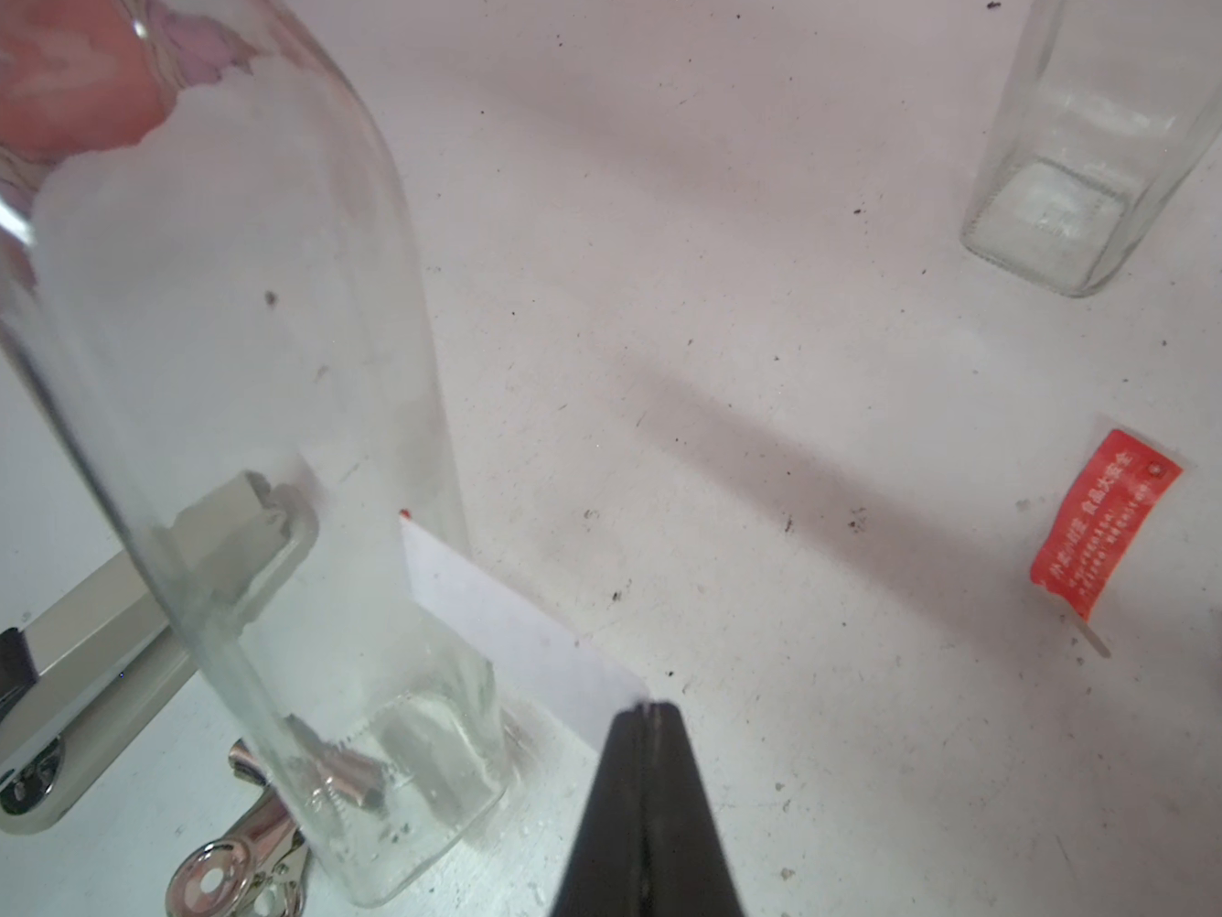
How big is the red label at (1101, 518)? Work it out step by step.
Actual span ≈ 5.4 cm
Edges: (1055, 593), (1147, 446)
Apparent span = √((1147 - 1055)² + (593 - 446)²) = 173 px
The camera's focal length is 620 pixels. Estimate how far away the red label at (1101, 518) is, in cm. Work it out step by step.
Depth = focal length · actual span / apparent span = 620 · 5.4 / 173 = 19.4 cm
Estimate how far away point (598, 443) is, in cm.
25.1
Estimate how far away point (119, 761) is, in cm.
24.4
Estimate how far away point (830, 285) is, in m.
0.257
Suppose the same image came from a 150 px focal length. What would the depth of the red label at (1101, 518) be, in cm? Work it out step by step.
Depth = focal length · actual span / apparent span = 150 · 5.4 / 173 = 4.7 cm
